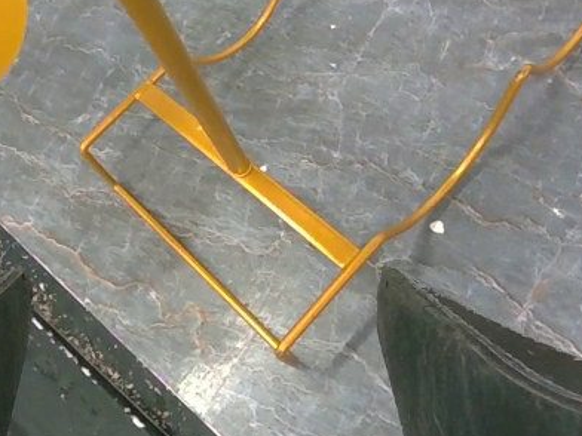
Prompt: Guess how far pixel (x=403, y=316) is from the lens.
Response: ~5.3 inches

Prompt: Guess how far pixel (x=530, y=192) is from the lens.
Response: ~13.0 inches

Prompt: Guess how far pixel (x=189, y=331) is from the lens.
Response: ~13.4 inches

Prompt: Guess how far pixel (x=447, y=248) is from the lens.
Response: ~13.0 inches

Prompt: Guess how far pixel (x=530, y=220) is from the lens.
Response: ~12.8 inches

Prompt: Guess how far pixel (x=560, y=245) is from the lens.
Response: ~12.6 inches

